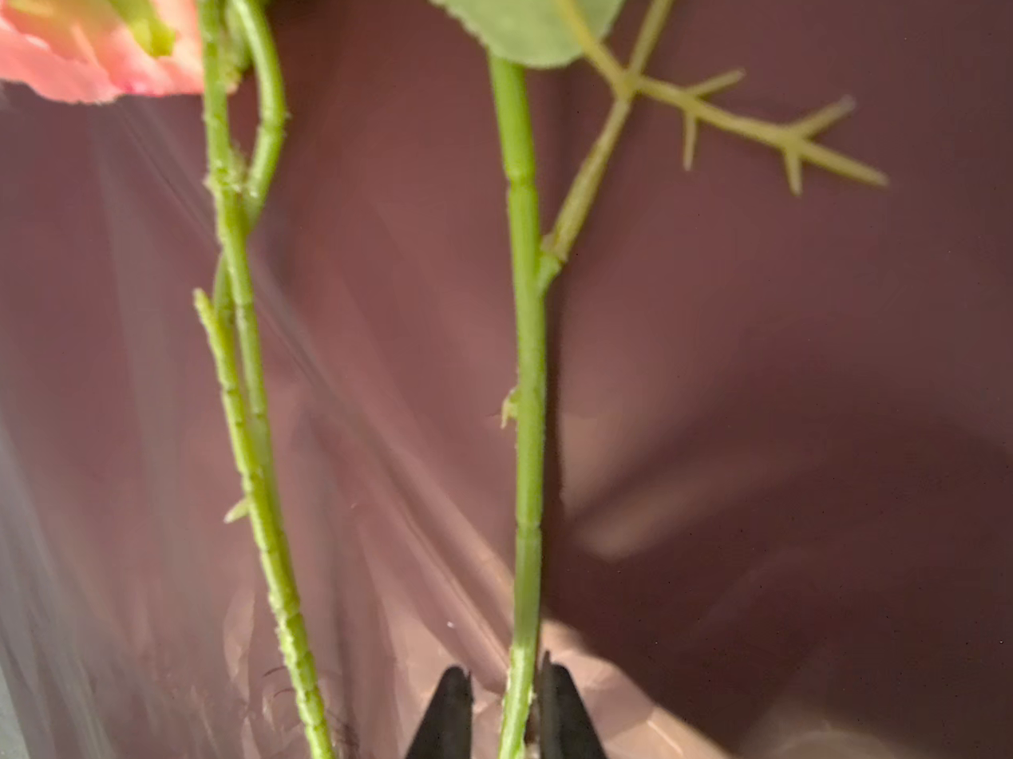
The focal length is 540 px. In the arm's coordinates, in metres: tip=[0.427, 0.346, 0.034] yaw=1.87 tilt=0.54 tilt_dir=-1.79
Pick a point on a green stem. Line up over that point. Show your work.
Green stem: at (508, 82)
Going straight down, the gripper lands at: (524, 653)
Offset right in the image ~ -0.001 m
Offset up in the image ~ 0.094 m
Image right, in the arm's axes = (cos(yaw), sin(yaw)) = (cos(1.87), sin(1.87)) = (-0.295, 0.956)
Image up, in the arm's axes = (-sin(yaw), cos(yaw)) = (-0.956, -0.295)
Move = offset right * image right + offset up * image up = -0.001 * (-0.295, 0.956) + 0.094 * (-0.956, -0.295) = (-0.090, -0.029) m
Target = tip + move = (0.427, 0.346) + (-0.090, -0.029) = (0.337, 0.317) m
Length of the move = sqrt((-0.090)**2 + (-0.029)**2) = 0.095 m
Lined up before moving (within 0.02 m)? 0.095 >= 0.02, so no
